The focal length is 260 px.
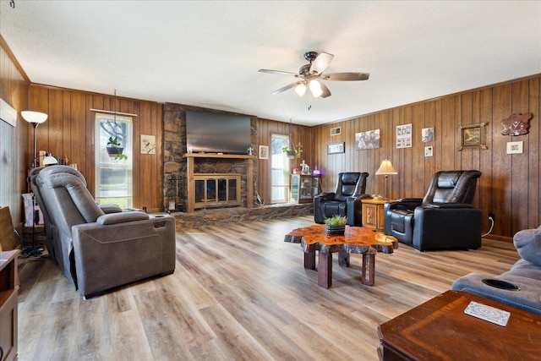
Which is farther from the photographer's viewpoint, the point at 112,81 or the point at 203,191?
the point at 203,191

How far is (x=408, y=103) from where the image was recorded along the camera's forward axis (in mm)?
5078

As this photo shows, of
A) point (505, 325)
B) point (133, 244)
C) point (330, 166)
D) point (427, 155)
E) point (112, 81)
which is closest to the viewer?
point (505, 325)

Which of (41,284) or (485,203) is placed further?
(485,203)

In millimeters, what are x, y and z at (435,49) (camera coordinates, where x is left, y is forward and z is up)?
(-1841, 2902, 1459)

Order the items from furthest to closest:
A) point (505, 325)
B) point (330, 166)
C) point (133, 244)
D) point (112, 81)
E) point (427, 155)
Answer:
point (330, 166) → point (427, 155) → point (112, 81) → point (133, 244) → point (505, 325)

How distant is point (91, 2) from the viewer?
2.13m

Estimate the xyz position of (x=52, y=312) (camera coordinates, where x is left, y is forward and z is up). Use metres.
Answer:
(1.62, 1.94, -0.98)

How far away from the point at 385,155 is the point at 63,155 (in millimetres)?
6047

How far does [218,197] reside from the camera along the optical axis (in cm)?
563

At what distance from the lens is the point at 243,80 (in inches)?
154

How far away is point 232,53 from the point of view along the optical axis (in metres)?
3.02

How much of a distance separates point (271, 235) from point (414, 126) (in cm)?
348

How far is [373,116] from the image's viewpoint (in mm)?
5836

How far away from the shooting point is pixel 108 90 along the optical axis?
4340mm

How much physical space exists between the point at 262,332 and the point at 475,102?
4806 mm

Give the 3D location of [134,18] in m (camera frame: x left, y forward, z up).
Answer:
(1.22, 2.35, 1.46)

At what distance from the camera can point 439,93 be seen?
446 cm

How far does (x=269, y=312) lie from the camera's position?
1.95 meters

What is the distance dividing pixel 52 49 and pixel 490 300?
4325 mm

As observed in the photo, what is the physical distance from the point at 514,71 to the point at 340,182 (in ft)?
10.7

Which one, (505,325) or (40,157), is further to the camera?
(40,157)

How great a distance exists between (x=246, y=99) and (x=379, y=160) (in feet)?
10.4
